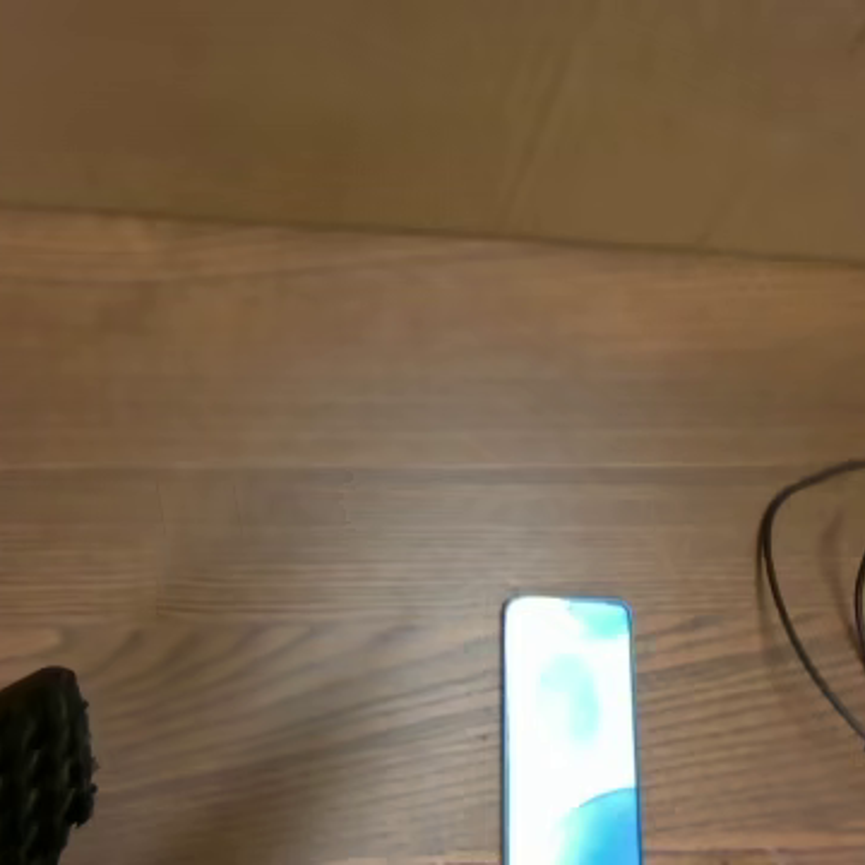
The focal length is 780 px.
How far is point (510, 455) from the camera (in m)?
0.488
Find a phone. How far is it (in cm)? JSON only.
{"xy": [568, 640], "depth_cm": 44.9}
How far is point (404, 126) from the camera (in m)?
0.435
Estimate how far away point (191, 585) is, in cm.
42.9
